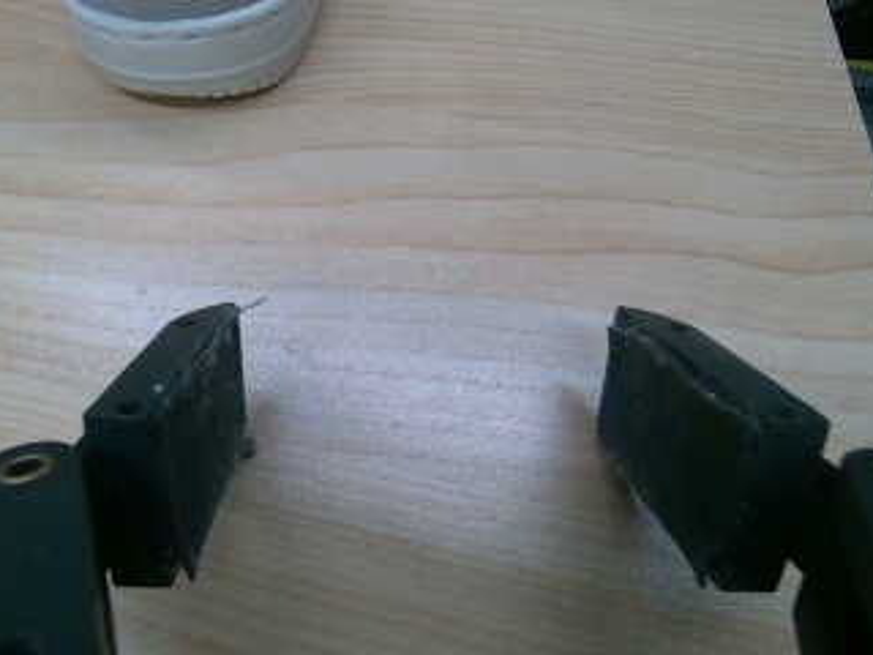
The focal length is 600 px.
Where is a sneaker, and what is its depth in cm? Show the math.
Position in the image: (189, 47)
Edges: (83, 49), (304, 49)
Size in the image = 304 - 83 = 221 px
Physical size: about 5.1 cm
Distance from the camera = focal length * physical size / size in the image = 600 * 5.1 / 221 = 13.8 cm
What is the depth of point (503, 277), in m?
0.121
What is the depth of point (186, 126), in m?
0.141
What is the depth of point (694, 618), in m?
0.092
